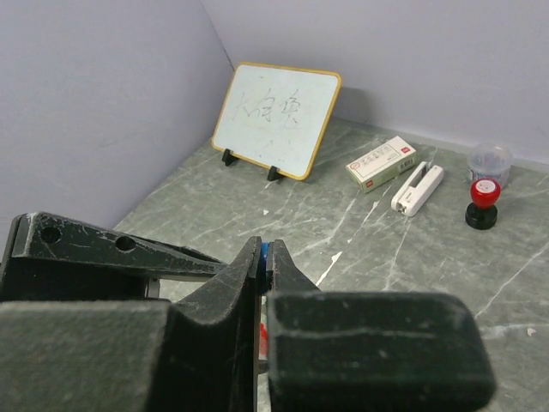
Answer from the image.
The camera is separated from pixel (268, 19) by 70.2 centimetres.
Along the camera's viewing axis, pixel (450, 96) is 56.9 centimetres out.
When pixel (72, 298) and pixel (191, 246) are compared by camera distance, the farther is pixel (191, 246).
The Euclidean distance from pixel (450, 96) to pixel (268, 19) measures 39.9 centimetres.
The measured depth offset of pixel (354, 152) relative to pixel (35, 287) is 52.8 centimetres.
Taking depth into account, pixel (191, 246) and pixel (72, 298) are 50.3 centimetres apart.
